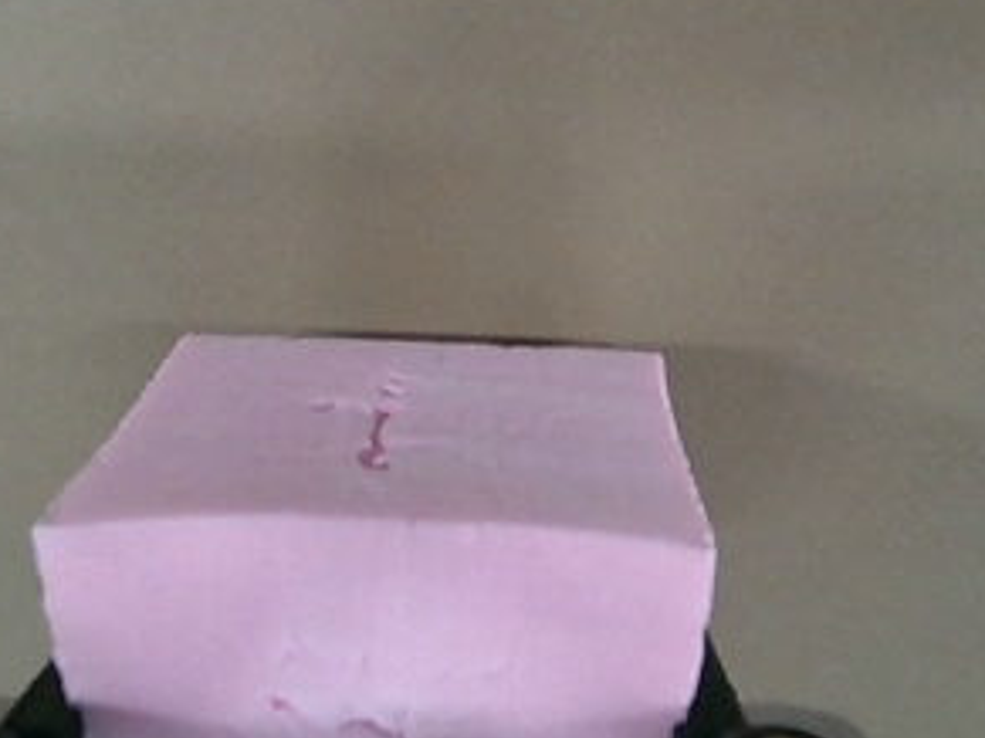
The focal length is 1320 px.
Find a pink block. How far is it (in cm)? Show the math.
Location: (377, 594)
Edges: (59, 660), (698, 660)
Size in pixels = 698 - 59 = 639 px
Real size ~ 5.9 cm
Distance = focal length * real size / size in pixels = 1320 * 5.9 / 639 = 12.2 cm
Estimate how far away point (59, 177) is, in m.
0.19
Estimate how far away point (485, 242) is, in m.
0.19
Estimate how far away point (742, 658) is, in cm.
19.7
